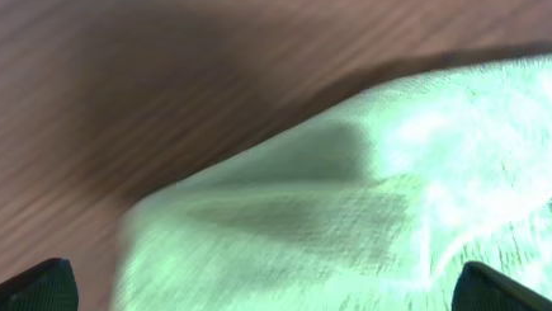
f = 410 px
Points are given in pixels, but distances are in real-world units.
Q: Length of the straight line joining the spot at (293, 212) and the spot at (543, 264)? Tell me briefly.
A: They're about 0.11 m apart.
Q: I want to know how far the spot at (306, 83) is from the spot at (292, 177). Tell me briefly.
A: 0.05 m or so.
Q: I'm wondering how far the spot at (504, 60) is from the spot at (402, 79). Tell me briefly.
A: Approximately 0.06 m.
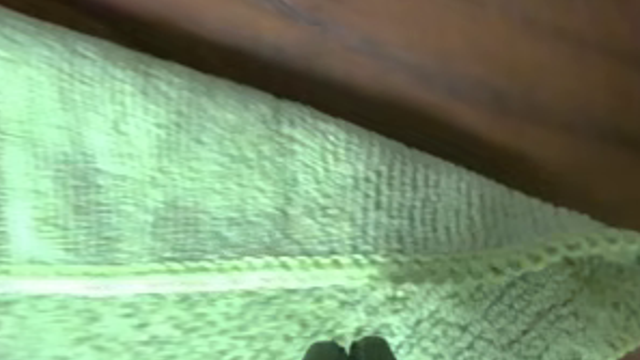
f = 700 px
Q: Length of the straight line joining the spot at (192, 188) and the spot at (516, 117)? Tell me briefly.
A: They're about 0.06 m apart.
Q: I want to know how far the spot at (593, 328) is from the spot at (429, 82). Tell me briefly.
A: 0.05 m or so.
Q: I'm wondering how far the spot at (630, 20) is from the spot at (270, 296). Tell me briefly.
A: Approximately 0.08 m.
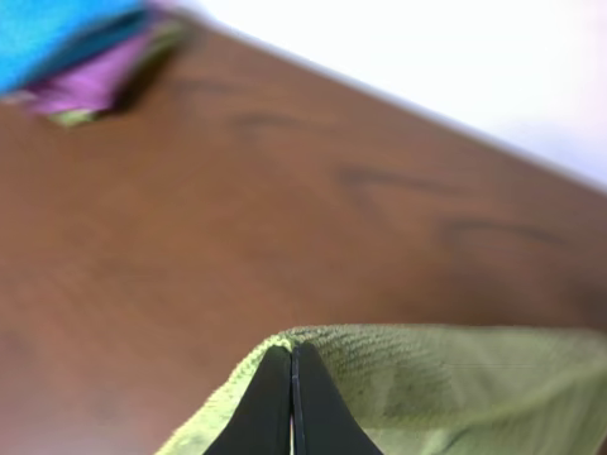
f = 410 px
Q: Length of the straight line joining the spot at (73, 326) and the spot at (376, 153)? Tell me briefly.
A: They're about 0.27 m apart.
Q: I want to know how far the spot at (33, 384) is from the spot at (49, 66). Tell me briefly.
A: 0.25 m or so.
Q: I'm wondering how far the spot at (138, 427) is from the spot at (490, 148). Tell me briefly.
A: Approximately 0.35 m.
